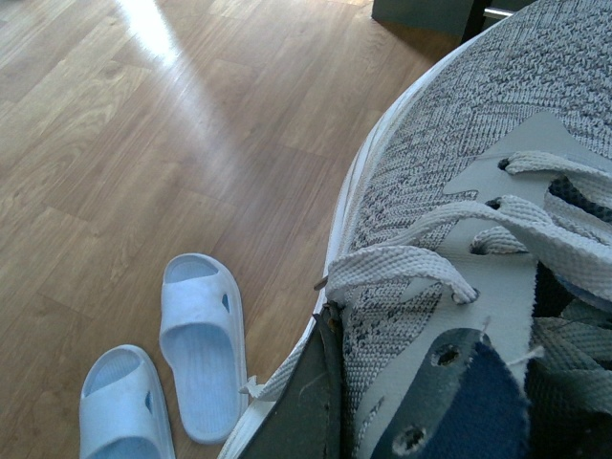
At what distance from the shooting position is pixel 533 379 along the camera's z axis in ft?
0.225

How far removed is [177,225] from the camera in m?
0.605

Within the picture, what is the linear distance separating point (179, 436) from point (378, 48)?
743 mm

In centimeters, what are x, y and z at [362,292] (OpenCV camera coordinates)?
(1.3, 1.3, 8.9)

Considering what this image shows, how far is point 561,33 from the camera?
121 millimetres

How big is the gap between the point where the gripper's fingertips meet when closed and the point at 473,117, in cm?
7.2

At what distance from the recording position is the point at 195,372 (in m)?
0.450

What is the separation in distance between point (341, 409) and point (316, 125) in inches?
25.14

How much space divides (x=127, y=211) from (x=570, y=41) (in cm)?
63.8

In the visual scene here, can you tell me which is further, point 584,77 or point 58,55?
point 58,55

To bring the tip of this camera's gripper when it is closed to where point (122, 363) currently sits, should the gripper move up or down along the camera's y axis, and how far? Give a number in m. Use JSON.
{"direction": "down", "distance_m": 0.143}

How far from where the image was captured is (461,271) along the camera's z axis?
8.1 centimetres

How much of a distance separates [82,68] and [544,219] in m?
0.976

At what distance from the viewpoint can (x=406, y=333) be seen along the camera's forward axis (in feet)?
0.256

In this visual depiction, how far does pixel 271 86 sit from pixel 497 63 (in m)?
0.659

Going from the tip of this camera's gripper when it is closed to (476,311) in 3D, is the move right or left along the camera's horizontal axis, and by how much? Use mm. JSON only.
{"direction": "right", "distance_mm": 24}

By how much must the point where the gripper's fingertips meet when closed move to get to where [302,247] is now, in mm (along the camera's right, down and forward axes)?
(-13, -4, 451)

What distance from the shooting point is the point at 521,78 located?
11.6 cm

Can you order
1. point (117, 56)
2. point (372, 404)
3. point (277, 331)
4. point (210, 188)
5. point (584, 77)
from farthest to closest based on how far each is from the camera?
point (117, 56) > point (210, 188) > point (277, 331) > point (584, 77) > point (372, 404)

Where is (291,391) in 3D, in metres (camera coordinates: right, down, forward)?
(-0.003, 0.029, 0.070)

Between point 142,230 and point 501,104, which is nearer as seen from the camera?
point 501,104

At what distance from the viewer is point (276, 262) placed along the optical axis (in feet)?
1.785

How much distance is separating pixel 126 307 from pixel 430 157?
0.529 metres

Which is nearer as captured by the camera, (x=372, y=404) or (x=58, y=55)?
(x=372, y=404)

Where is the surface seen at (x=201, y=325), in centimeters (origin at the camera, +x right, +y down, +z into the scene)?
(-12.9, 11.2, 47.2)

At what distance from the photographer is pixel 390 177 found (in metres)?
0.118

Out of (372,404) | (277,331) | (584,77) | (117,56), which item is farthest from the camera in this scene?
(117,56)
